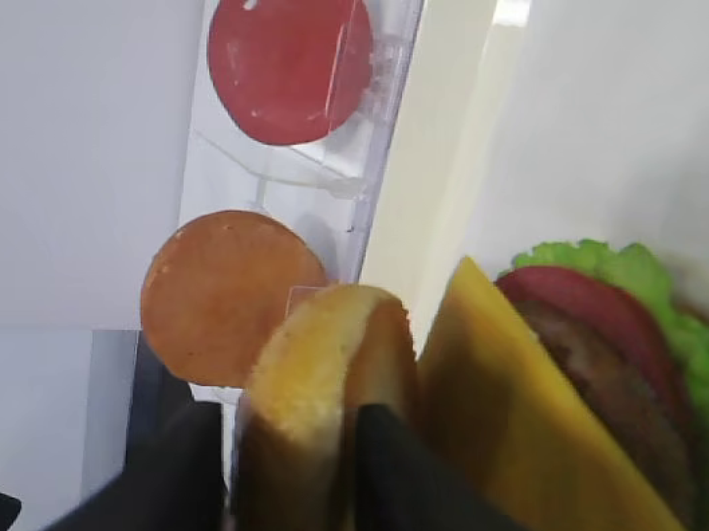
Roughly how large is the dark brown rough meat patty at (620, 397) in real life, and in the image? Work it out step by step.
True span ~ 4.9 cm
Edges: (545, 304), (694, 490)
Span in the image = sqrt((694 - 545)**2 + (490 - 304)**2) = 238 px
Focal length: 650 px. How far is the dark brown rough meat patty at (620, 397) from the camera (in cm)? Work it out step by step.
Distance = focal length * true span / span in the image = 650 * 4.9 / 238 = 13.4 cm
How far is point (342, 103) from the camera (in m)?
0.308
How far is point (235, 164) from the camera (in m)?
0.545
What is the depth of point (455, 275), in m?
0.171
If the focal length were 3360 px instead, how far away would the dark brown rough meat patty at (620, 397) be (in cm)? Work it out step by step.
Distance = focal length * true span / span in the image = 3360 * 4.9 / 238 = 69.2 cm
